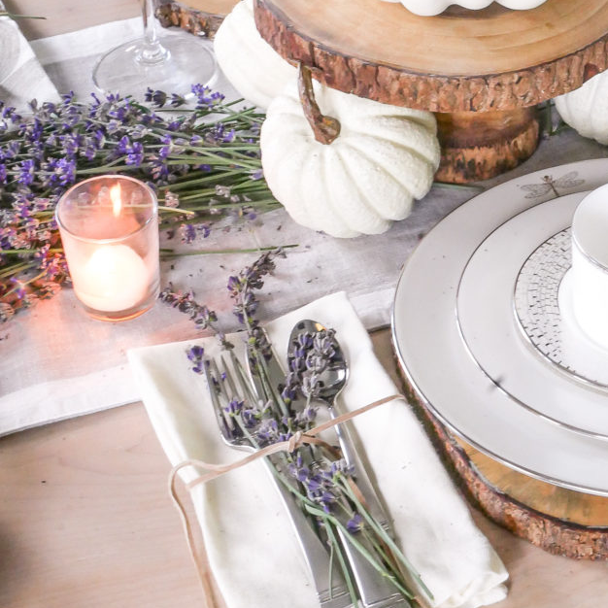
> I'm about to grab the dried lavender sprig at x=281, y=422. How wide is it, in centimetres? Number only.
3.0
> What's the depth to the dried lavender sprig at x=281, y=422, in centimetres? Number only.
103.3
